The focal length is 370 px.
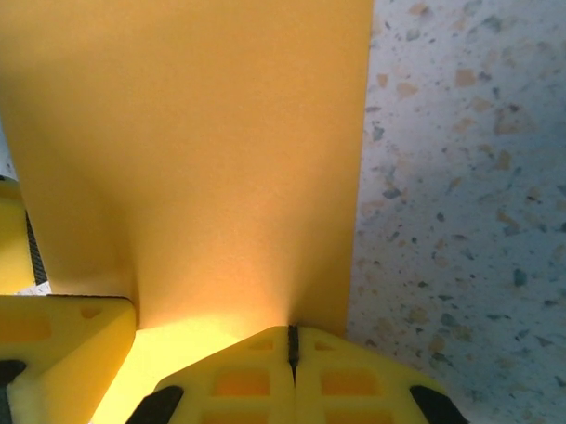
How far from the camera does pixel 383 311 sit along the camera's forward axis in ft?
0.257

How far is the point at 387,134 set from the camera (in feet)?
0.218

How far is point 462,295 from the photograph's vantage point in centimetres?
6.8

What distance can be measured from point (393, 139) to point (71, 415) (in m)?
0.088

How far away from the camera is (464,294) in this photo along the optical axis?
0.223ft

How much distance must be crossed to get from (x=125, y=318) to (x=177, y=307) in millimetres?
14

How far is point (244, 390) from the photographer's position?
0.237 ft

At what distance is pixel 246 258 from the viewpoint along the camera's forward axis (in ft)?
0.293

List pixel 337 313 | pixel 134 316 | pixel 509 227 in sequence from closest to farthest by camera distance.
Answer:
pixel 509 227, pixel 337 313, pixel 134 316

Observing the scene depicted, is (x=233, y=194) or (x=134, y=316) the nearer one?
(x=233, y=194)

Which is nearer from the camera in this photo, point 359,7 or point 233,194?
point 359,7

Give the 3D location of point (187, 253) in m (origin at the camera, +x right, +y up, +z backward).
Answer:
(-0.025, -0.011, -0.097)

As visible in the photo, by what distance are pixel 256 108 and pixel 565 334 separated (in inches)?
2.76

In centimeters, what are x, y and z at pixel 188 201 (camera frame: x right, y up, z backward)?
(-2.3, 0.3, -9.1)

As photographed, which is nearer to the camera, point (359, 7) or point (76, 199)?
point (359, 7)

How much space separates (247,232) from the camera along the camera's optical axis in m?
0.086

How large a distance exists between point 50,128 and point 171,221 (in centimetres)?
4.0

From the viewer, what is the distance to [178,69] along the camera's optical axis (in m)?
0.079

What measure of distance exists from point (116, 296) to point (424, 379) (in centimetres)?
8.7

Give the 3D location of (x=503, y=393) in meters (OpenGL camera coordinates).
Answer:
(0.043, -0.036, -0.070)

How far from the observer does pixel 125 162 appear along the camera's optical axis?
94 millimetres

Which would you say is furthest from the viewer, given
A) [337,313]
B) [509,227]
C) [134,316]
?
[134,316]
